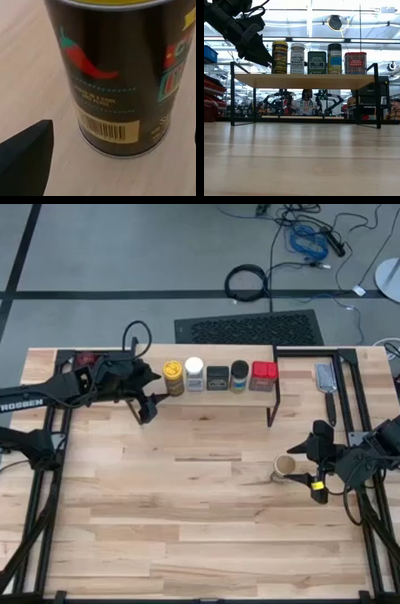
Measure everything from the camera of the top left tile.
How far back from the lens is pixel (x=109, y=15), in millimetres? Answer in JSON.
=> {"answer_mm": 73}
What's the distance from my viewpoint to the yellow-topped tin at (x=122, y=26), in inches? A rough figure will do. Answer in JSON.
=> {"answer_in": 3}
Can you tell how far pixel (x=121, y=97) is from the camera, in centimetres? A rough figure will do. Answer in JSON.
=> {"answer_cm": 11}
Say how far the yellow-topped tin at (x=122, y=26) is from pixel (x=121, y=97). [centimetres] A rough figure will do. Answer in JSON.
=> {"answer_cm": 3}
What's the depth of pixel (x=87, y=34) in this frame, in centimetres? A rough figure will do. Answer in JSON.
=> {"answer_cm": 8}
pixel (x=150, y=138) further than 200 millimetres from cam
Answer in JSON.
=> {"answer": false}
